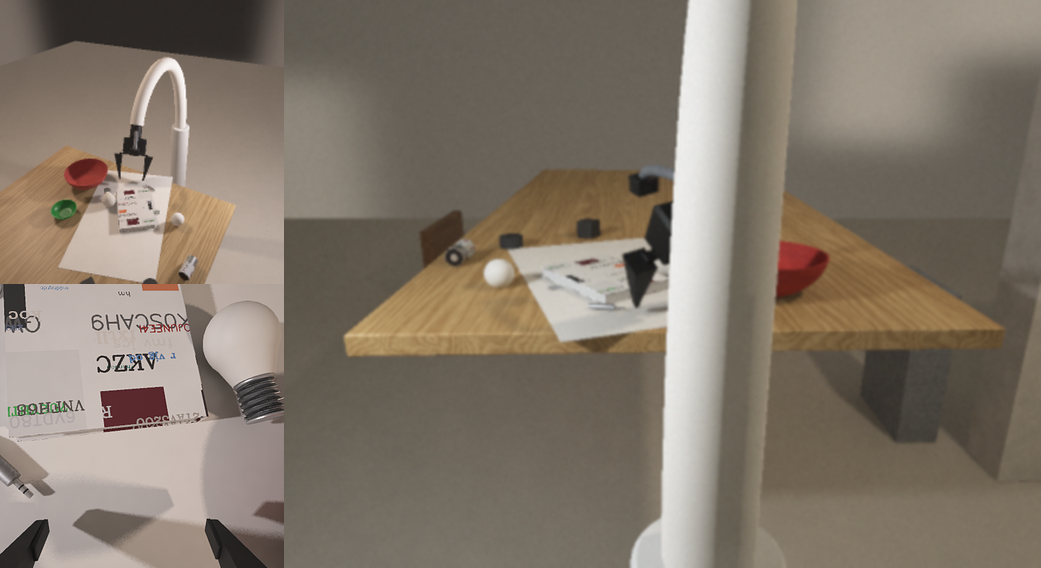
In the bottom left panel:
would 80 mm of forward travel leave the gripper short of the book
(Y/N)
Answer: N
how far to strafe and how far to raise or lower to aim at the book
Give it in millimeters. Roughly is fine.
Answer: left by 18, then up by 82
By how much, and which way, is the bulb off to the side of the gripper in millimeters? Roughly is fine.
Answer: right by 72
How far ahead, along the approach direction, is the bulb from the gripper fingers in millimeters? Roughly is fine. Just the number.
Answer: 44
